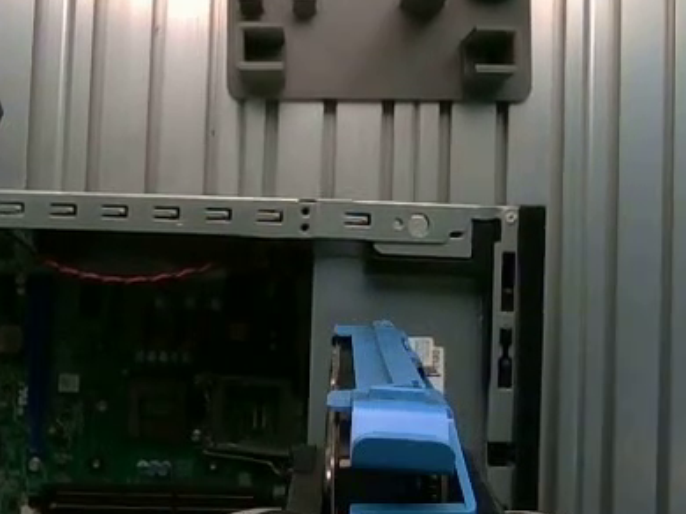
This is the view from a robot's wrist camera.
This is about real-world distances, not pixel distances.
The distance separating point <616, 491> and point <393, 396> is roughly 16.3 inches.
The additional distance from the camera to point <514, 39>, beyond point <393, 396>, is 11.7 inches.
The range from the camera to point <558, 73> is 18.8 inches.
By my estimate, point <628, 58> is 18.9 inches from the camera.
The vector from point <514, 39> to point <558, 73> has a length of 2.5 inches.
Relative to the camera, point <616, 491> sits at a depth of 19.1 inches.
Of point <229, 421> and point <461, 305>, the one in front from the camera's view is point <461, 305>.
